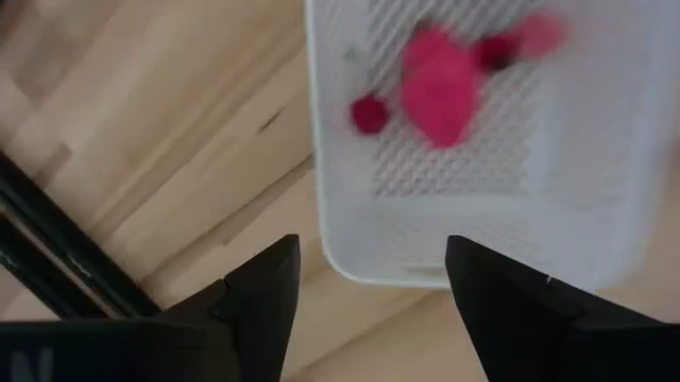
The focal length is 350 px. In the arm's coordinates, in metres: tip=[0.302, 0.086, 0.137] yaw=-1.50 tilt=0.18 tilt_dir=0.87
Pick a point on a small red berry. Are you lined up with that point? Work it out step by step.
Small red berry: at (369, 107)
Going straight down, the gripper lands at: (382, 176)
Gap right in the image: about -0.010 m
Gap up in the image: about 0.049 m
Image right, in the arm's axes = (cos(yaw), sin(yaw)) = (cos(-1.50), sin(-1.50)) = (0.071, -0.997)
Image up, in the arm's axes = (-sin(yaw), cos(yaw)) = (0.997, 0.071)
Move = gap right * image right + gap up * image up = -0.010 * (0.071, -0.997) + 0.049 * (0.997, 0.071) = (0.048, 0.013) m
Goal = tip + move = (0.302, 0.086) + (0.048, 0.013) = (0.350, 0.099) m
Length of the move = sqrt(0.048^2 + 0.013^2) = 0.050 m
Lined up (within 0.02 m)? 0.050 >= 0.02, so no
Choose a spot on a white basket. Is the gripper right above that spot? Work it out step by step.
White basket: at (544, 190)
Going straight down, the gripper lands at: (382, 176)
Gap right in the image: about 0.113 m
Gap up in the image: about -0.007 m
Image right, in the arm's axes = (cos(yaw), sin(yaw)) = (cos(-1.50), sin(-1.50)) = (0.071, -0.997)
Image up, in the arm's axes = (-sin(yaw), cos(yaw)) = (0.997, 0.071)
Move = gap right * image right + gap up * image up = 0.113 * (0.071, -0.997) + (-0.007) * (0.997, 0.071) = (0.001, -0.113) m
Goal = tip + move = (0.302, 0.086) + (0.001, -0.113) = (0.303, -0.027) m
Length of the move = sqrt(0.001^2 + (-0.113)^2) = 0.113 m
Lined up (within 0.02 m)? 0.113 >= 0.02, so no
